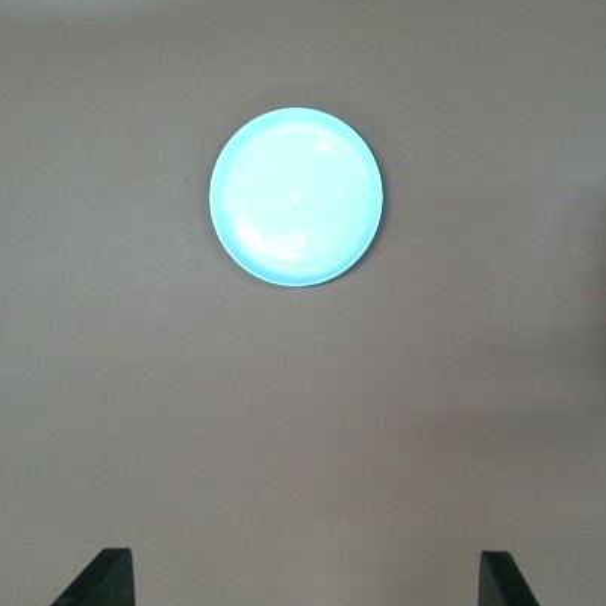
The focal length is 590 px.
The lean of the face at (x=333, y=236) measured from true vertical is 85°.
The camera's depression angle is 83°.
